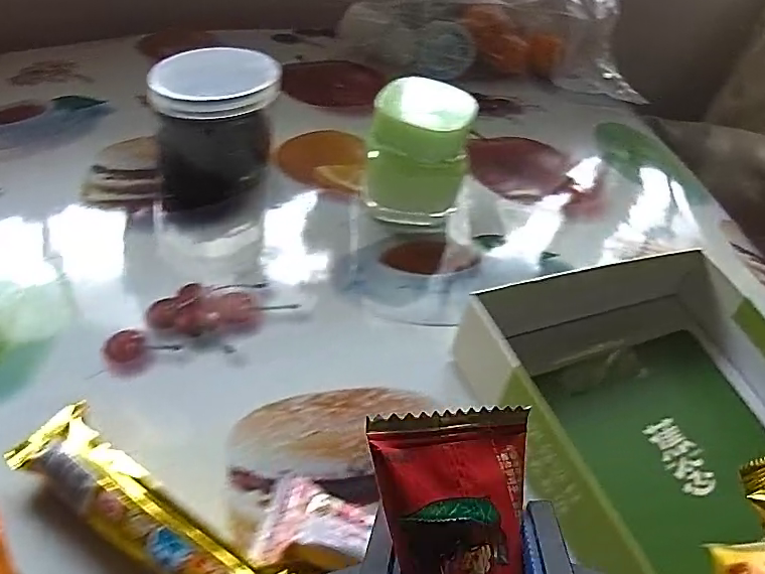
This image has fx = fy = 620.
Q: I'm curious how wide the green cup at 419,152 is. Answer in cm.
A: roughly 5.1 cm
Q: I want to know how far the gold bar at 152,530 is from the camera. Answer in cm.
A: The gold bar at 152,530 sits about 16.8 cm away.
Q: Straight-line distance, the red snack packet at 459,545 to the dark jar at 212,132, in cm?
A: Roughly 26.3 cm in a straight line.
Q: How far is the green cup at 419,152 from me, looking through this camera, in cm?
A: 28.6 cm, roughly.
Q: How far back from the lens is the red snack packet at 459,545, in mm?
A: The red snack packet at 459,545 sits about 102 mm away.
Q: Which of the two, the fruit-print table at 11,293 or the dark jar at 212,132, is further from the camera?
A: The dark jar, it's more distant.
